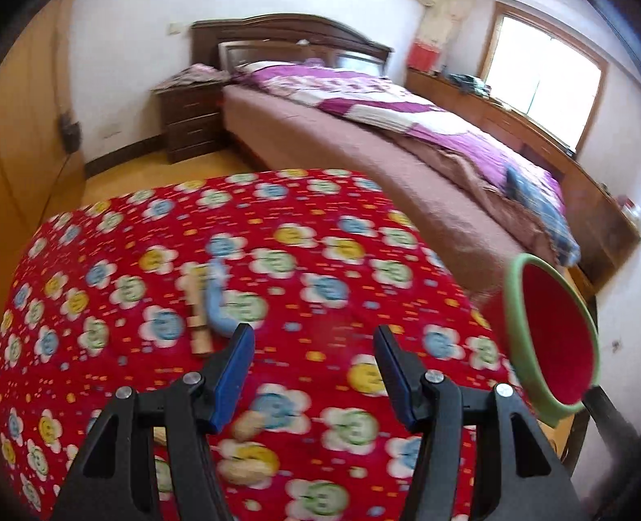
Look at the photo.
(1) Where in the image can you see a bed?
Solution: 402,157
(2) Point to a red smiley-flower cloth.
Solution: 302,260
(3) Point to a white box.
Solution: white box not visible
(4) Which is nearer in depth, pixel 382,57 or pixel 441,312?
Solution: pixel 441,312
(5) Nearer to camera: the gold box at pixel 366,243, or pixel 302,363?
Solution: not found
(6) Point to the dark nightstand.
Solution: 189,116
